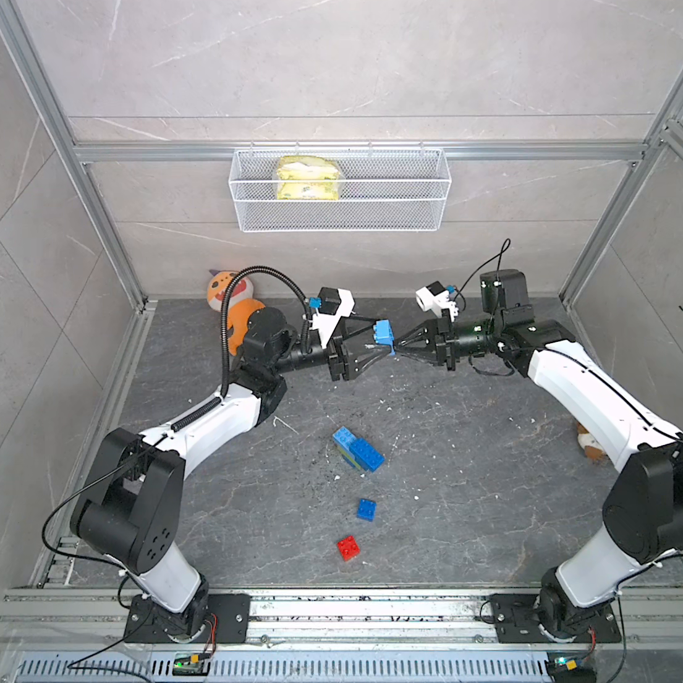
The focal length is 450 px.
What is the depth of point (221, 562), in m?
0.81
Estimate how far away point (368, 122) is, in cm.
90.0
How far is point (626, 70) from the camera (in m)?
0.83
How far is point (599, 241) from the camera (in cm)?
110.2
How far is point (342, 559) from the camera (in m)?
0.81
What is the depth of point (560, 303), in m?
1.26
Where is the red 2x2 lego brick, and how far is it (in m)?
(348, 547), 0.812 m
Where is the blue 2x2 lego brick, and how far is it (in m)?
(366, 510), 0.850 m
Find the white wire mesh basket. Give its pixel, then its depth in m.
(296, 191), 0.883 m
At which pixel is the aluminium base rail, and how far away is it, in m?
(19, 619), 0.771 m
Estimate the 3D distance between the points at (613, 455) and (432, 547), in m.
0.43
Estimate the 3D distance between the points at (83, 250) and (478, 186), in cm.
90.6
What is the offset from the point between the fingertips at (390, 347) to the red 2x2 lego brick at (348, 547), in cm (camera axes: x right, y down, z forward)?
-6.7, 36.2, 6.2
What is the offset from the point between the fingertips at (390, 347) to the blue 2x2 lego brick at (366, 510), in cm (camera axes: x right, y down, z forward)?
-3.2, 30.9, 10.0
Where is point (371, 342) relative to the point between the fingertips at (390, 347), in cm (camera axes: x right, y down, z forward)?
-3.6, -1.0, -4.6
